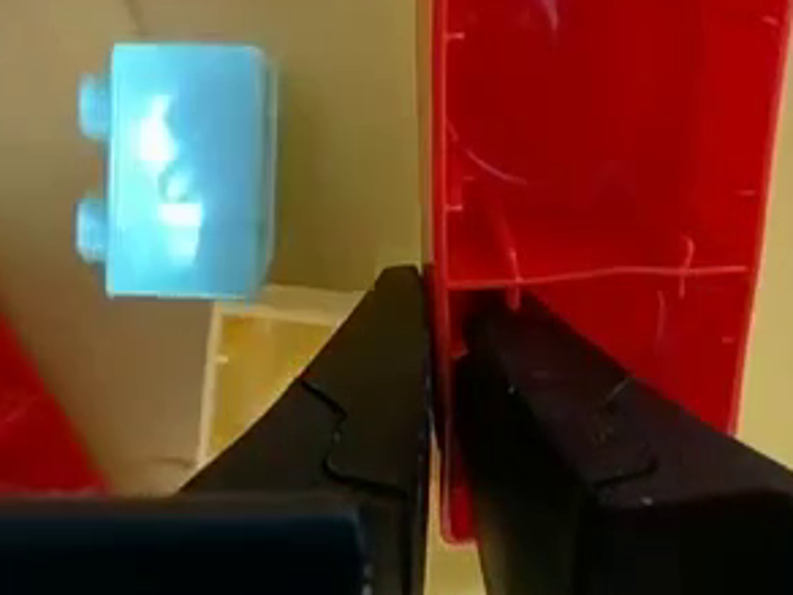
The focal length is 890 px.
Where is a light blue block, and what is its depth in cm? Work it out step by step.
Pixel: (177, 112)
Edge pixels: (174, 297), (179, 44)
Size in the image = √((179 - 174)² + (297 - 44)²) = 253 px
True size ≈ 3.1 cm
Distance = focal length × true size / size in the image = 890 × 3.1 / 253 = 10.9 cm
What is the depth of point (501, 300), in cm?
9.3
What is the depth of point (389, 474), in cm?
6.1
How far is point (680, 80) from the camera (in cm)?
9.4
